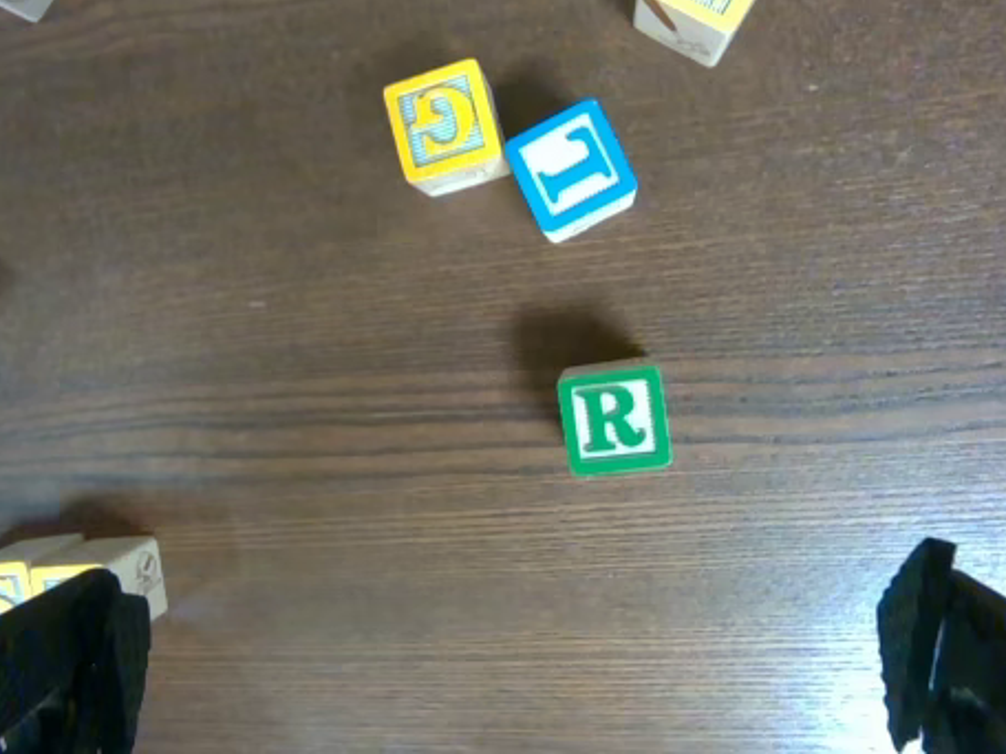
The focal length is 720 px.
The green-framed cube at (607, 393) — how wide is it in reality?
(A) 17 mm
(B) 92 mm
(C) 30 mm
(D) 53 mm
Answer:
(C)
